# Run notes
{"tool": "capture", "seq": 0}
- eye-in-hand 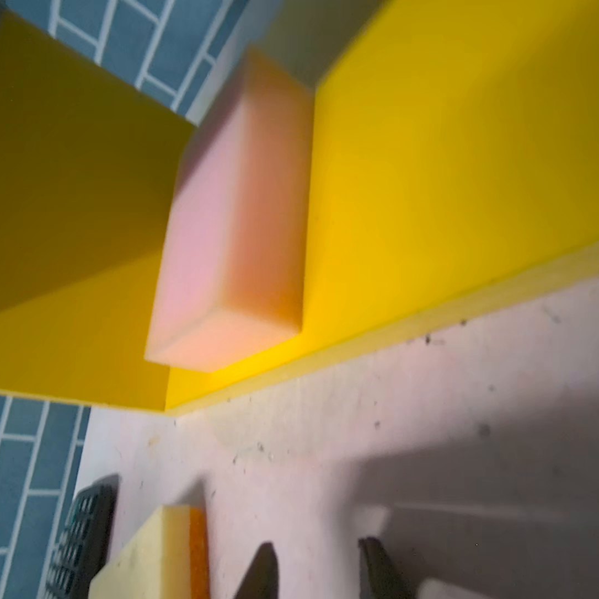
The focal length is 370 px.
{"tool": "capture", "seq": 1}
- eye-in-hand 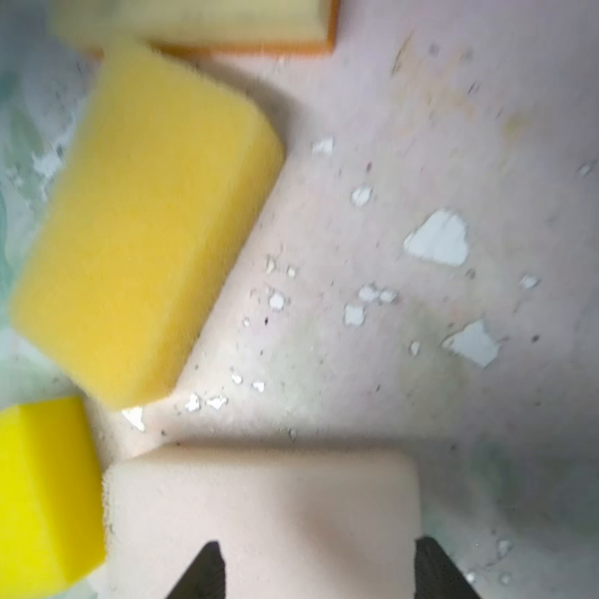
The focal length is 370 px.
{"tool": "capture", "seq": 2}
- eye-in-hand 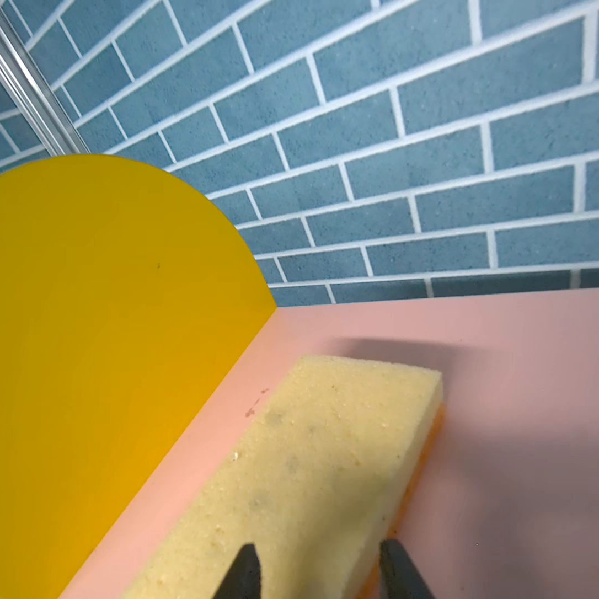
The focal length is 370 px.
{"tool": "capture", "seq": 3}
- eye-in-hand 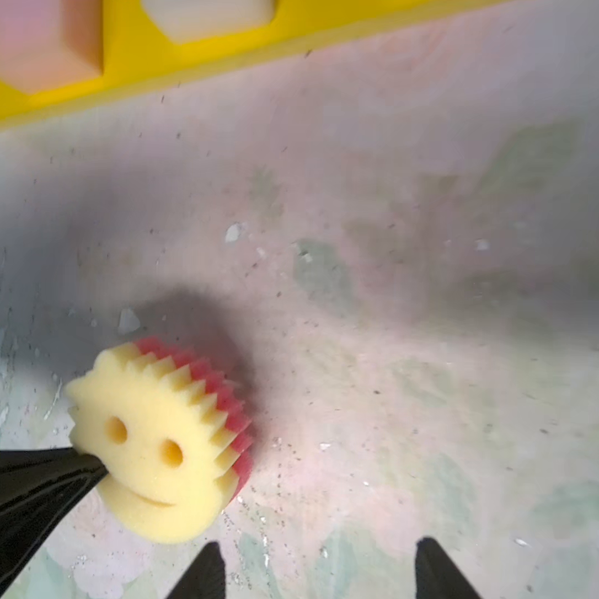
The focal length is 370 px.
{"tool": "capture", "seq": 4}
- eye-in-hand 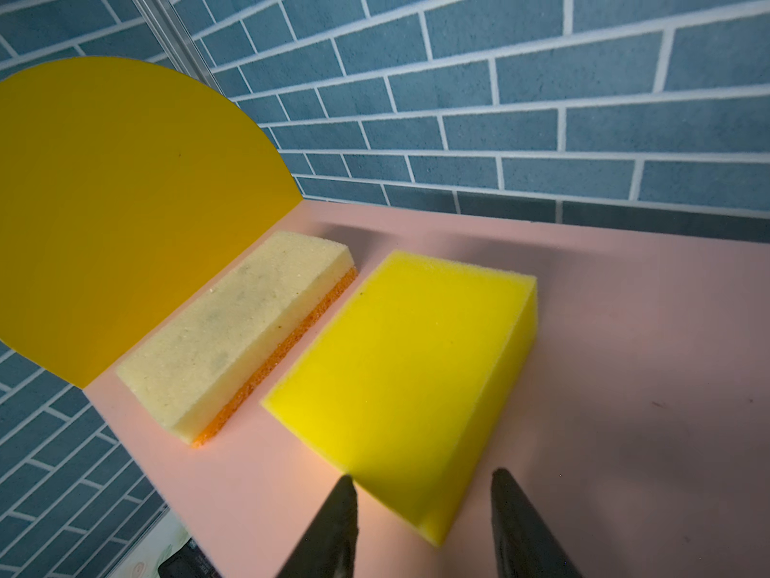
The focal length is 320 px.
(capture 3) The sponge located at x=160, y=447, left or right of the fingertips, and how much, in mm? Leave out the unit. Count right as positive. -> -77
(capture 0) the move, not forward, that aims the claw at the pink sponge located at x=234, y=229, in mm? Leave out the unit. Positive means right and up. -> (-22, 66)
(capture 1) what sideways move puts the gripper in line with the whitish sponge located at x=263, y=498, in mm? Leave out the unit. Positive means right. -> -15
